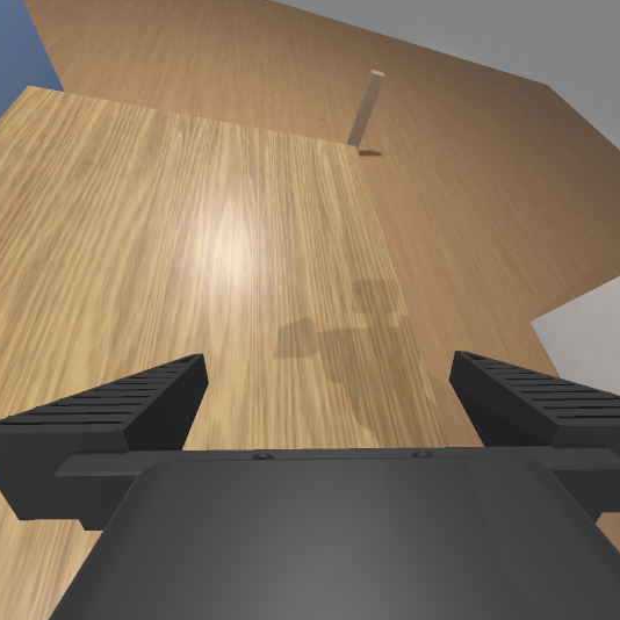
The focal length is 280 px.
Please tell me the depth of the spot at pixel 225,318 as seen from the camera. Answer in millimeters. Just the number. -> 348
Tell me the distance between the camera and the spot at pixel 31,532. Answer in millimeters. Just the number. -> 224
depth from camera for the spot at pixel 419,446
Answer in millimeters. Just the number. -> 323
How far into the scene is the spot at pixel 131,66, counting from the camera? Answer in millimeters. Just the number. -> 1752
